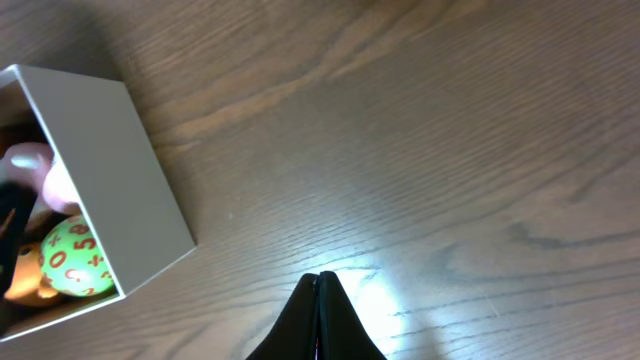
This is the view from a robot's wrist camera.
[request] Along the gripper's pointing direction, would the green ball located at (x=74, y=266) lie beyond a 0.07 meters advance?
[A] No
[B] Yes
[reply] B
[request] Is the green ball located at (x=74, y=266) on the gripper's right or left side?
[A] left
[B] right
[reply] A
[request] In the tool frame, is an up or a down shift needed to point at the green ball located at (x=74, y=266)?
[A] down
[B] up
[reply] A
